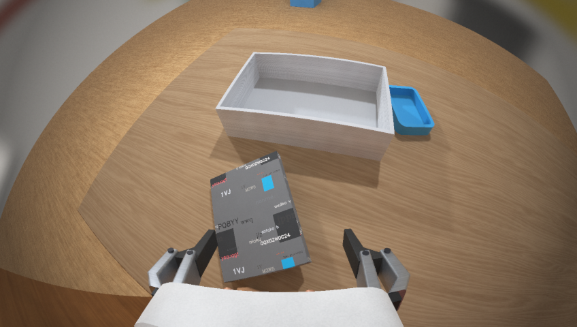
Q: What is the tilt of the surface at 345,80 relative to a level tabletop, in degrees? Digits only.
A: 90
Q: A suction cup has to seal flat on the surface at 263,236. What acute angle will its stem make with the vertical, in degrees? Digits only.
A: 15
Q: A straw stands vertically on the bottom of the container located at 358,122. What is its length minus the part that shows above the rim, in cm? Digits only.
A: 5.1
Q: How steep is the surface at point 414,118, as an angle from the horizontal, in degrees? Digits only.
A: 0
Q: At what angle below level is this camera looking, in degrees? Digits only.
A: 59
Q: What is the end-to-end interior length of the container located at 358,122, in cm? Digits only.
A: 20.5
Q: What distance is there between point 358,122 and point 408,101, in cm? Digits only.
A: 11.6
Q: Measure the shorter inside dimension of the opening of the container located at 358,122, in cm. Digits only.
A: 13.0
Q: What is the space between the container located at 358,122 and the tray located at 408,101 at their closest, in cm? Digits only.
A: 0.6
